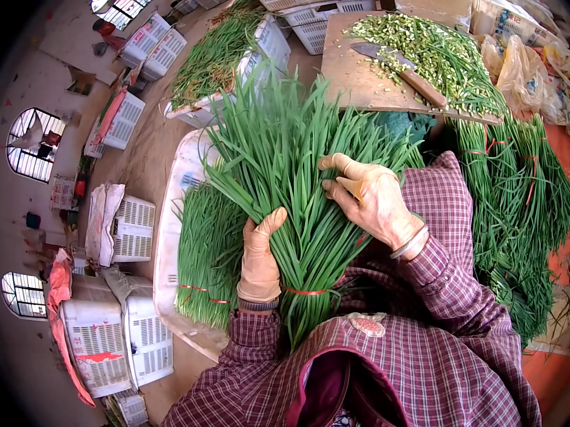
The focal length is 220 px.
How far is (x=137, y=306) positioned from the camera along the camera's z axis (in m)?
0.840

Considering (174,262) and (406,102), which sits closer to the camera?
(406,102)

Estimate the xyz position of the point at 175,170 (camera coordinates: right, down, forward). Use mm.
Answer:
(-394, -152, 704)

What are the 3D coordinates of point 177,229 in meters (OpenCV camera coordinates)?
(-0.386, 0.055, 0.720)

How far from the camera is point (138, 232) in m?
1.150

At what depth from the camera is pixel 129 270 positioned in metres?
1.159

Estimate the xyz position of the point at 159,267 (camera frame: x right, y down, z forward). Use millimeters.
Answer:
(-440, 187, 660)

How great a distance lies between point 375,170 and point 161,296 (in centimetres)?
75.7

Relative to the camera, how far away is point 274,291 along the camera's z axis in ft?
1.038

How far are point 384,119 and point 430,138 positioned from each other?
0.705ft

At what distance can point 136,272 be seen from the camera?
1209 millimetres

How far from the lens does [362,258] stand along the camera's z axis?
1.403 feet

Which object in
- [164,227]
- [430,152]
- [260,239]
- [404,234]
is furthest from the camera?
[164,227]

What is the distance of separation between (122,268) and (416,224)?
1.567 meters

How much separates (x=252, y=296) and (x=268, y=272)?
0.139 ft

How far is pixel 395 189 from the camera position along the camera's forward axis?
23.8 cm

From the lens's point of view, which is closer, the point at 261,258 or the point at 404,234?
the point at 404,234

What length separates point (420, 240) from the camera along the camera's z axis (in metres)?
0.219

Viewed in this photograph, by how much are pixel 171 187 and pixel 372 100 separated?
26.64 inches

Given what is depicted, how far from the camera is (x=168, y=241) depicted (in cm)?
69.4

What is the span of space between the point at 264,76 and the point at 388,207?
0.862 m

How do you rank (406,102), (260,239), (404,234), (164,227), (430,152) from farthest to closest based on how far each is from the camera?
(164,227) → (430,152) → (406,102) → (260,239) → (404,234)
